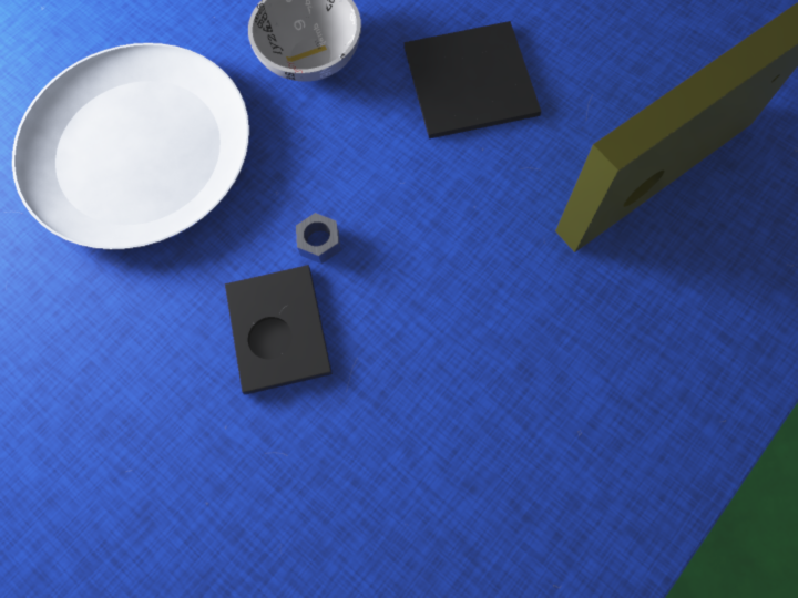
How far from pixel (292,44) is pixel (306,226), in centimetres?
18.7
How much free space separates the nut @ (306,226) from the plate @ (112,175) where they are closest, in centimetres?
6.2
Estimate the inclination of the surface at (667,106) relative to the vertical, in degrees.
90
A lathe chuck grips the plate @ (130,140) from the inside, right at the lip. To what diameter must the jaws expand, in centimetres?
19.1
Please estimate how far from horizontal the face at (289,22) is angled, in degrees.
43
